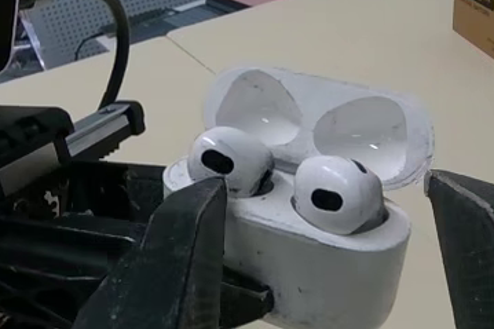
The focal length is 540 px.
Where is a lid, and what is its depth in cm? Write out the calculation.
Pixel: (306, 116)
Endpoints: (206, 103), (432, 150)
Apparent size = √((432 - 206)² + (150 - 103)²) = 231 px
Real size ≈ 5.5 cm
Distance from the camera = focal length · real size / apparent size = 540 · 5.5 / 231 = 12.9 cm
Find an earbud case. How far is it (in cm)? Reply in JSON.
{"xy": [333, 284], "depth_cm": 10.6}
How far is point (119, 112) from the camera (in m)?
0.195
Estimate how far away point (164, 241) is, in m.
0.074
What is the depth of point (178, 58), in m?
0.720
